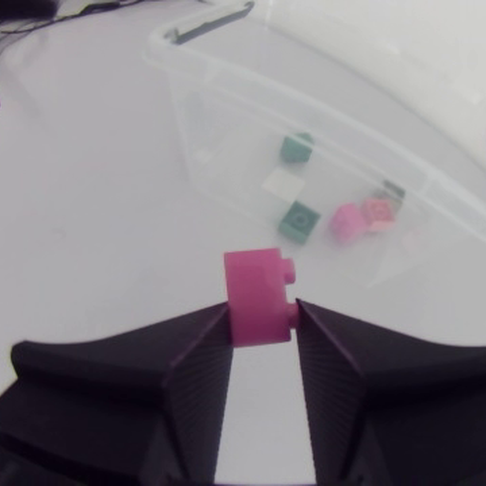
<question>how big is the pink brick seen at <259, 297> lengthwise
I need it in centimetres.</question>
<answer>3.0cm.</answer>
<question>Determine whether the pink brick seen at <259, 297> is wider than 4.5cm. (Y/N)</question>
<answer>N.</answer>
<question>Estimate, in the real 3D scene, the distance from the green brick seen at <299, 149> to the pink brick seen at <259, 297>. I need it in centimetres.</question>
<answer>12.8cm.</answer>
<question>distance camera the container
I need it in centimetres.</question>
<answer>23.9cm.</answer>
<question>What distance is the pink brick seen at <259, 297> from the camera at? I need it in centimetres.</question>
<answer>9.6cm.</answer>
